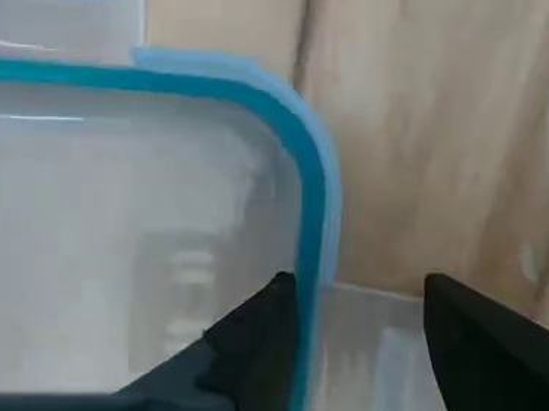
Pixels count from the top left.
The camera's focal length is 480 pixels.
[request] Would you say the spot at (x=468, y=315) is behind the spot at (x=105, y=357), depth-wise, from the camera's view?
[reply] no
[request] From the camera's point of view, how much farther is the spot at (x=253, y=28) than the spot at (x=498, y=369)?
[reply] My estimate is 1 inch.
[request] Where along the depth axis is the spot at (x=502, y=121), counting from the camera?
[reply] The depth is 3 inches.
